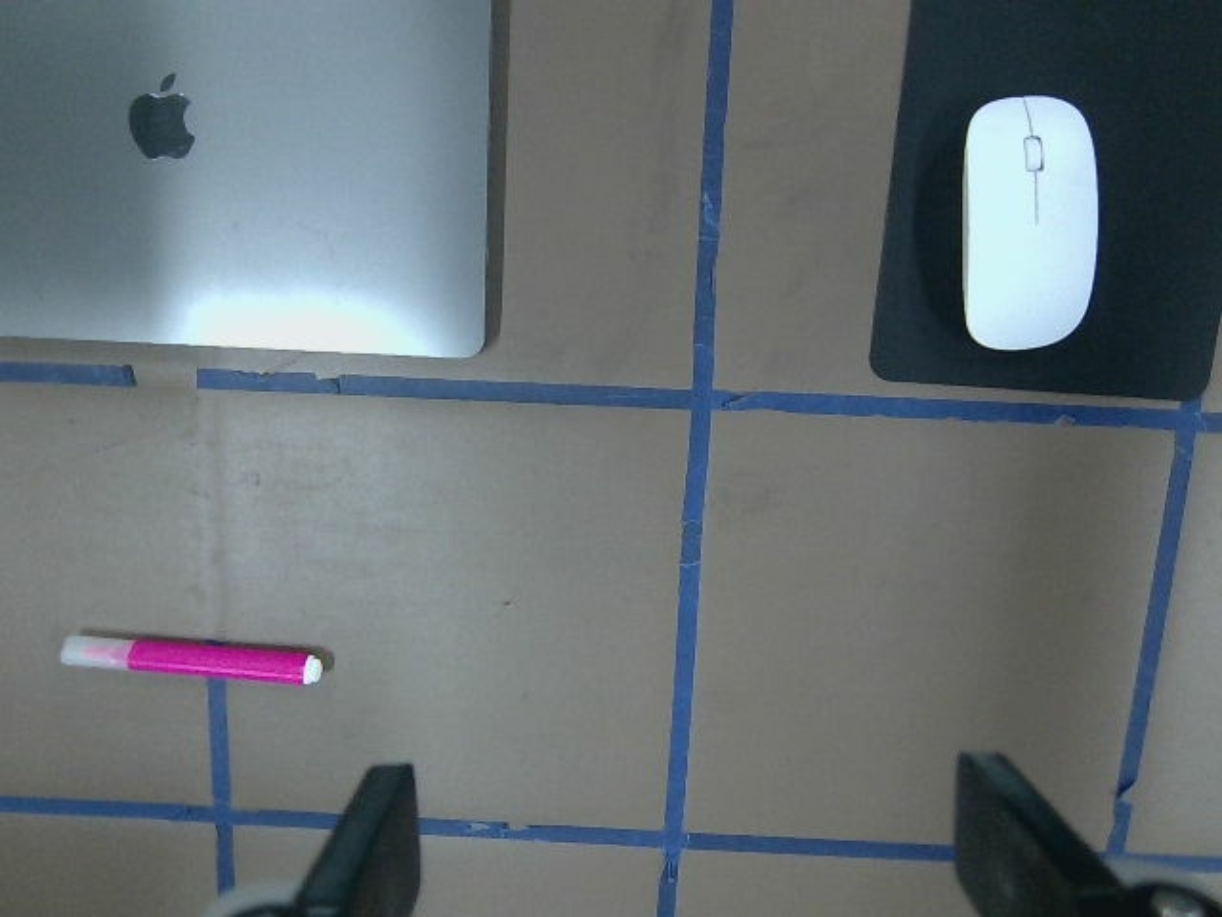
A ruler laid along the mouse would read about eleven centimetres.
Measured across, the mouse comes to six centimetres.
